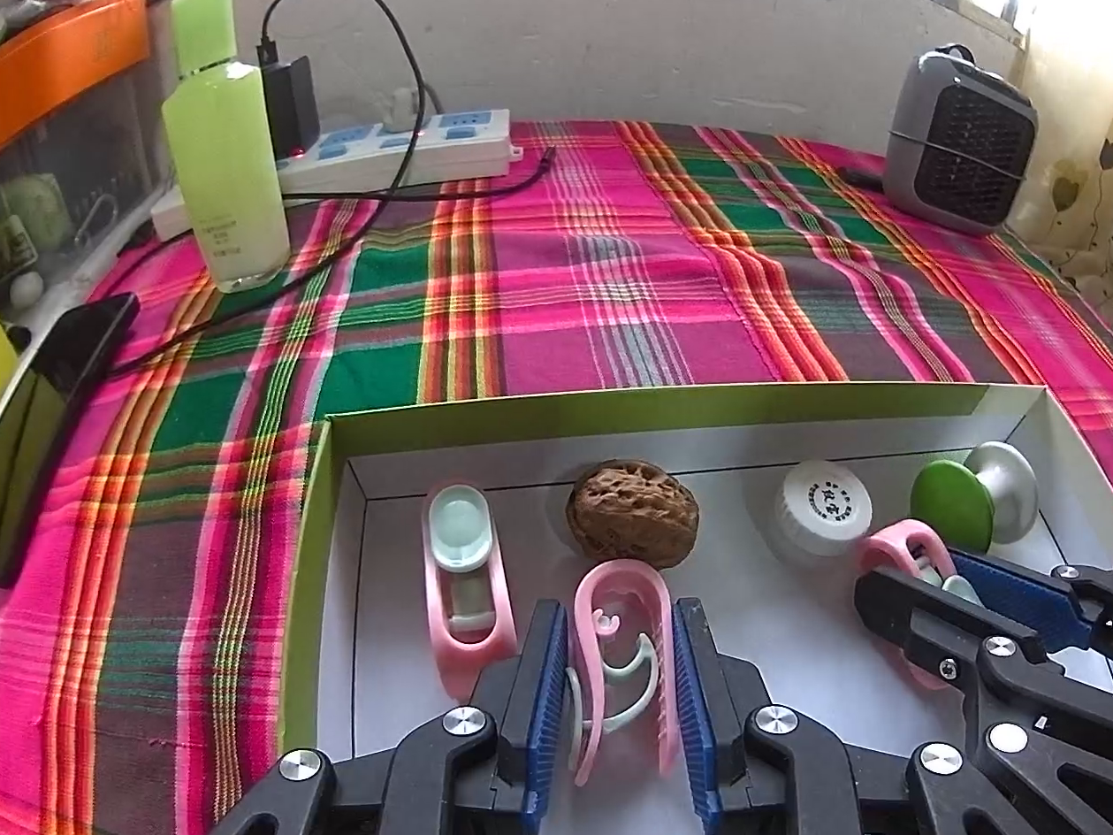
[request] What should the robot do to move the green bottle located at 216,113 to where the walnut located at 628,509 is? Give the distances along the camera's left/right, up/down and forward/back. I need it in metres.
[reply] right by 0.170 m, down by 0.160 m, back by 0.019 m
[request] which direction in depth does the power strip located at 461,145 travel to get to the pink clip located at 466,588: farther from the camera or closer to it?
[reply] closer
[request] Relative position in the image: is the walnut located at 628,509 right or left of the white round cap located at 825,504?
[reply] left
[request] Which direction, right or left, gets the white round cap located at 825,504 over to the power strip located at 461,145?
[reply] left
